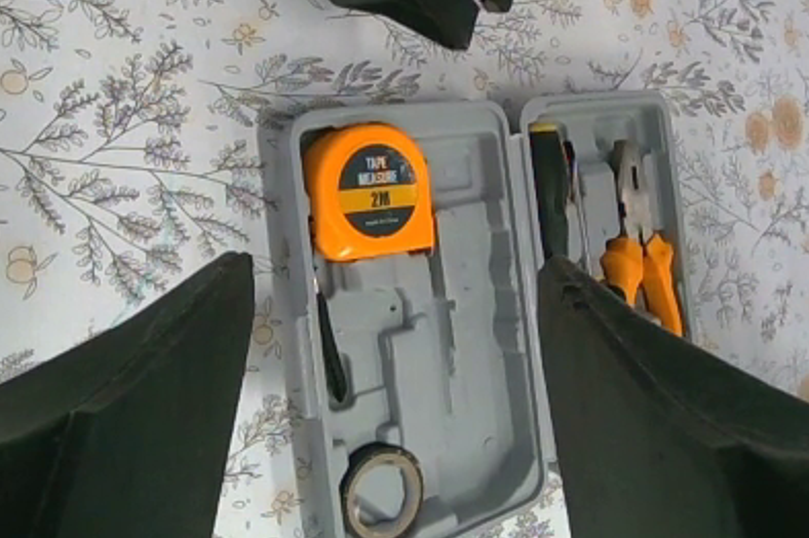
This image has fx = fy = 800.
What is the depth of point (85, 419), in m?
0.074
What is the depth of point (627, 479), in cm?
9.0
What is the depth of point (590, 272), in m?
0.429
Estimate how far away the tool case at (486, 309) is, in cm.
38.6
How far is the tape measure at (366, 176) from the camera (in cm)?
34.5
